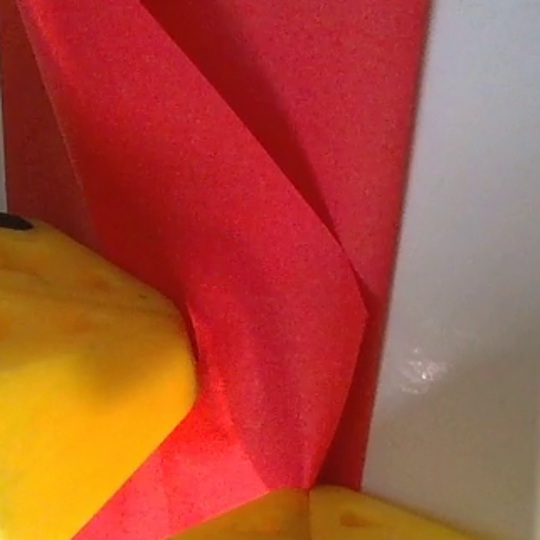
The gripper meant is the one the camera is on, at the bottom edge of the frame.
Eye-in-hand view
With depth held fixed, what translation aligns the gripper with the red paper sheet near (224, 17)?
Answer:
Left by 11mm / up by 64mm
Determine the axial distance between the fingertips and the red paper sheet.
Answer:
Around 22mm
